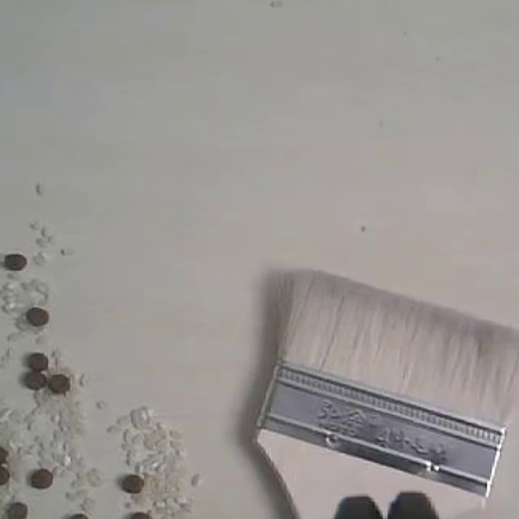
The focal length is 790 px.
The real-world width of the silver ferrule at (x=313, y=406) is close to 2.7 centimeters.
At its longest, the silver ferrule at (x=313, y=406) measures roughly 9.4 centimeters.
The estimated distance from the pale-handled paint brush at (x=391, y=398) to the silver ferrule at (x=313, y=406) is 3.1 centimeters.
